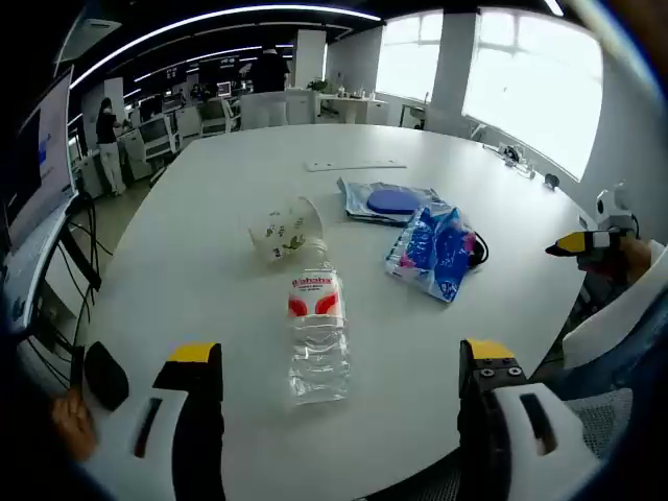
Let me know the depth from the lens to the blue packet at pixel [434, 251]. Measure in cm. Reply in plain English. From where the picture was taken, the blue packet at pixel [434, 251] is about 25.9cm away.
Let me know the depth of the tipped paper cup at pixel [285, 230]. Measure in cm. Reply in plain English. From where the picture was taken, the tipped paper cup at pixel [285, 230] is about 25.4cm away.
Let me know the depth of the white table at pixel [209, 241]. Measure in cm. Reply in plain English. From where the picture was taken, the white table at pixel [209, 241] is about 30.3cm away.
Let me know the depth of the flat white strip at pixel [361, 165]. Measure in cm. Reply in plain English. From where the picture was taken, the flat white strip at pixel [361, 165] is about 56.2cm away.
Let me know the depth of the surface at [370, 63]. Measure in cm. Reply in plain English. From where the picture was taken, the surface at [370, 63] is about 342.0cm away.
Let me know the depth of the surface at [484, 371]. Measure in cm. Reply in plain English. From where the picture was taken, the surface at [484, 371] is about 6.8cm away.
